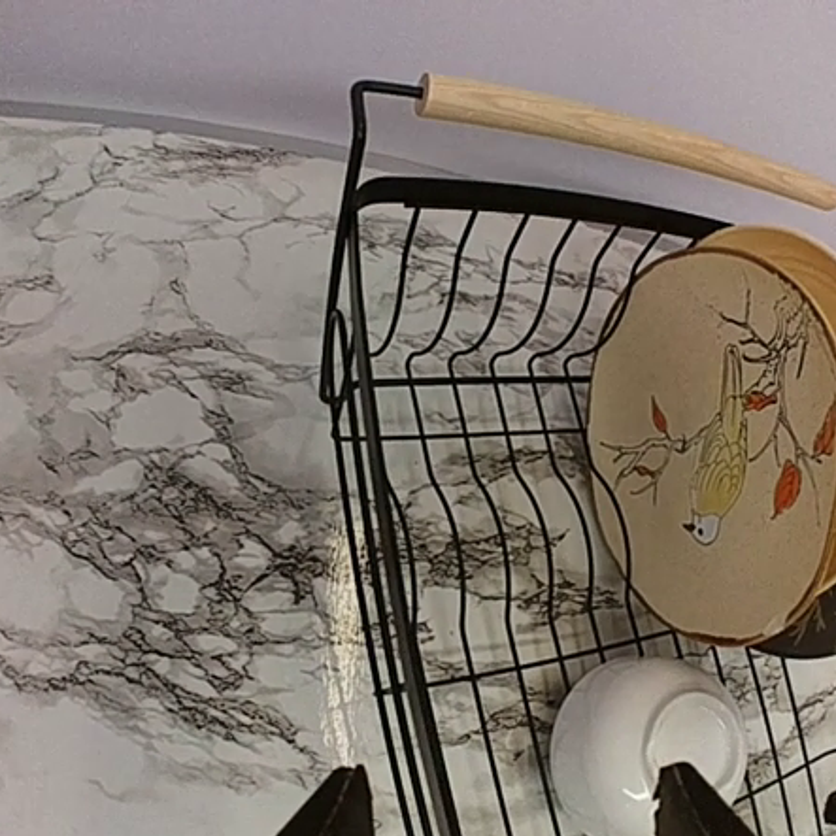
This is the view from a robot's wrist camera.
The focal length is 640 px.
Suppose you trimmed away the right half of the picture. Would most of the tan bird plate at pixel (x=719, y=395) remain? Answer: no
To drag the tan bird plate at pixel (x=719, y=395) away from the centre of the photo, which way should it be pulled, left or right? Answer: right
